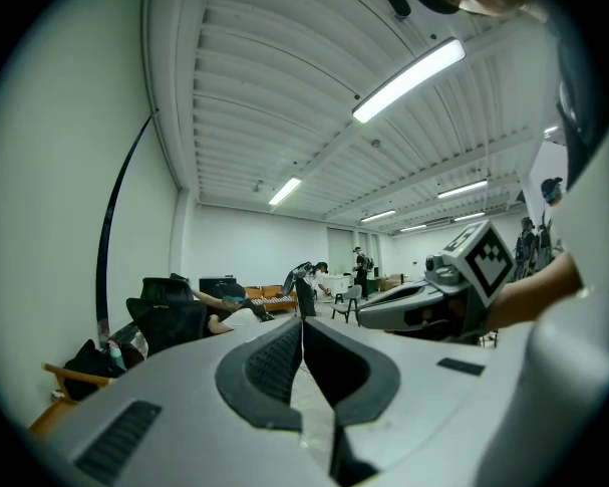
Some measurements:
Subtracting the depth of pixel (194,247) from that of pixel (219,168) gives -72 centimetres.
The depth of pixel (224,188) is 312 centimetres.
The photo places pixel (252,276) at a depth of 378 centimetres.
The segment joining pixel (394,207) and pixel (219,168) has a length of 505 centimetres.
